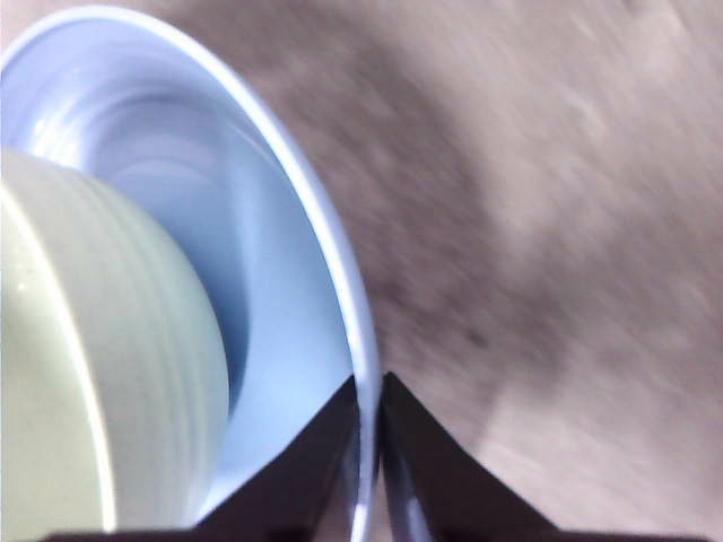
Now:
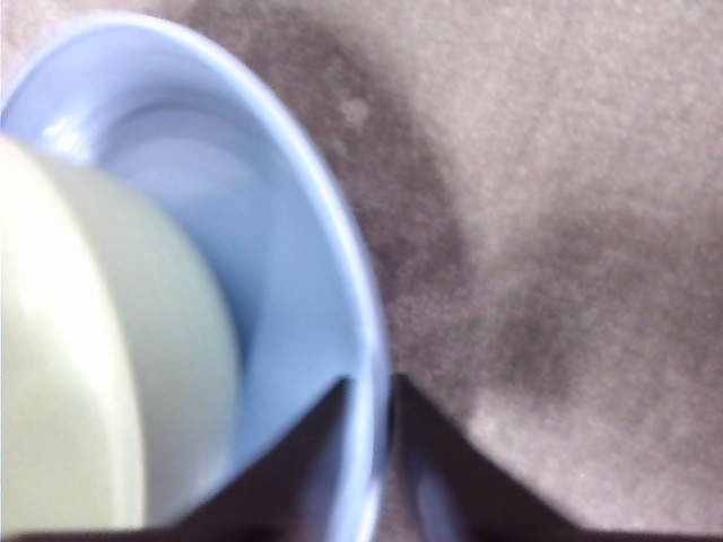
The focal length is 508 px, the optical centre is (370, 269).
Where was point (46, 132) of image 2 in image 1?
out of view
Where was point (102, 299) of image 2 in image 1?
out of view
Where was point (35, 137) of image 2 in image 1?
out of view
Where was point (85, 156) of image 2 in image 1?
out of view
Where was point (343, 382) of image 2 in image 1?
on the gripper
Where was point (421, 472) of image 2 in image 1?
on the gripper
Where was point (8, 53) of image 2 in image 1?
out of view
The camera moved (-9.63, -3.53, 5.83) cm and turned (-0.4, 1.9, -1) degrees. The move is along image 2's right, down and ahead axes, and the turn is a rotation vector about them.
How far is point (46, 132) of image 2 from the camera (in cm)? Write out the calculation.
In image 1: out of view, so can't triangulate
Depth by eye ≈ 17.7 cm
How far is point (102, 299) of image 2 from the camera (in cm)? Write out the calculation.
In image 1: out of view, so can't triangulate
Depth by eye ≈ 9.7 cm
